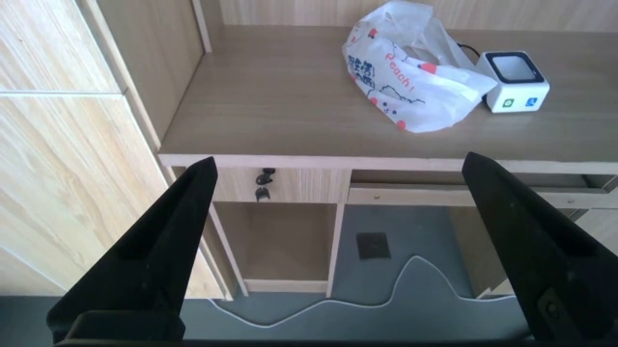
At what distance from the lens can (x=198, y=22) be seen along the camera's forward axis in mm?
634

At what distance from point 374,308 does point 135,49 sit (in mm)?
912

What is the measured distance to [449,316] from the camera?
976 millimetres

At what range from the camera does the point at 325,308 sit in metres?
0.99

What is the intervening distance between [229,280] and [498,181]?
2.923ft

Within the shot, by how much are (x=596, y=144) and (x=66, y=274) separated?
1.18 meters

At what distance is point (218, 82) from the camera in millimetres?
610

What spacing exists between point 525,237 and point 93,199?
2.175ft

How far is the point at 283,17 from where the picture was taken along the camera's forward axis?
74.3 cm

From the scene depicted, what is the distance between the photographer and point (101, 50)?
369 millimetres

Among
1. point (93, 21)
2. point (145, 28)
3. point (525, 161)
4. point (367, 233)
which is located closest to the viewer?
point (93, 21)

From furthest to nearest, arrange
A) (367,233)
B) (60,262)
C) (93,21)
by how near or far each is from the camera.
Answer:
(367,233) → (60,262) → (93,21)

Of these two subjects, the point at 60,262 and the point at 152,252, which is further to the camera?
the point at 60,262

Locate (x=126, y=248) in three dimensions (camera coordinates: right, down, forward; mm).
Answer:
(-48, 17, 84)

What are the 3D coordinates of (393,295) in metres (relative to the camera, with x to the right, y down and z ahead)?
(0.266, 0.359, 1.010)

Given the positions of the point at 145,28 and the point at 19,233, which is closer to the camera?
the point at 145,28

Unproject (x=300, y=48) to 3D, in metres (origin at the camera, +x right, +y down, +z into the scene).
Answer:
(-0.019, -0.292, 0.692)

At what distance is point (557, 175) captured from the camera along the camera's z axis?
23.10 inches

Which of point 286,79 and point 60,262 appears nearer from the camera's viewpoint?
point 286,79

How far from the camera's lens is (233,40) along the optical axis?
2.328 ft

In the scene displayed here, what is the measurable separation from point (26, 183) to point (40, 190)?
0.02 m

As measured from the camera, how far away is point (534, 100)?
1.832 ft

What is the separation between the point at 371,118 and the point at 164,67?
13.81 inches
